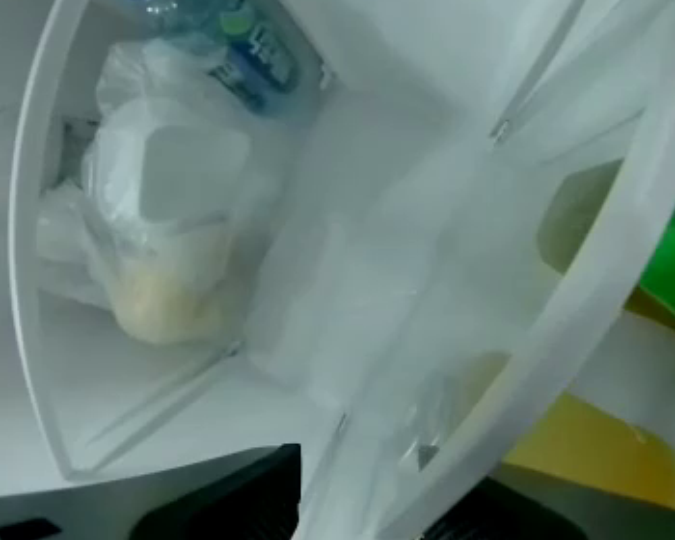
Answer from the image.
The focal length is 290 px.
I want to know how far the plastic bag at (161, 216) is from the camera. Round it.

0.20 m

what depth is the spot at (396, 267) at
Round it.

0.33 m

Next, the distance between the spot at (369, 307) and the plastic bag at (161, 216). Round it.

0.24 m

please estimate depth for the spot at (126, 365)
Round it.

0.31 m

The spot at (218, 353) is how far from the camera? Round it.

0.39 m

